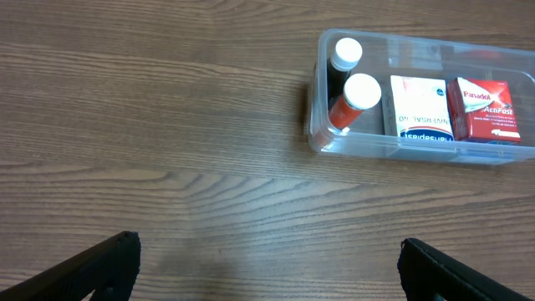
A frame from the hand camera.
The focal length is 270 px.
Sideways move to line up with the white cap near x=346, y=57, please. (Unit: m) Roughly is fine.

right by 0.08 meters

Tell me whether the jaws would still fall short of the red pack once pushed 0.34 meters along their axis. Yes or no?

no

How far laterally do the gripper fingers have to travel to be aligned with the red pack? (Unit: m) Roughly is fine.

right by 0.27 meters

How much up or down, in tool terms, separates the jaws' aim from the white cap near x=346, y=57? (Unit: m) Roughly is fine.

up by 0.04 meters

